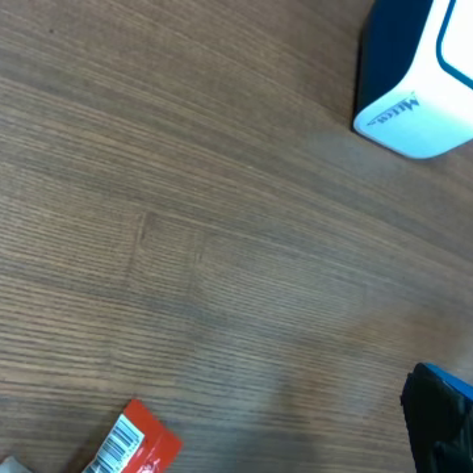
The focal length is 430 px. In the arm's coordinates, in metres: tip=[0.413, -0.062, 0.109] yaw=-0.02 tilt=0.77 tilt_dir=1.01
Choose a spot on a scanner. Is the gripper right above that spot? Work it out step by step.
Scanner: pixel (444, 66)
Going straight down, the gripper lands at: (77, 349)
Error right in the image ≈ 0.201 m
Error up in the image ≈ 0.170 m
Image right, in the arm's axes = (cos(yaw), sin(yaw)) = (cos(-0.02), sin(-0.02)) = (1.000, -0.020)
Image up, in the arm's axes = (-sin(yaw), cos(yaw)) = (0.020, 1.000)
Move = error right · image right + error up · image up = 0.201 · (1.000, -0.020) + 0.170 · (0.020, 1.000) = (0.204, 0.166) m
New position = tip + move = (0.413, -0.062) + (0.204, 0.166) = (0.617, 0.104) m
Distance to move = √(0.204² + 0.166²) = 0.263 m
Lined up (within 0.02 m)? 0.263 ≥ 0.02, so no
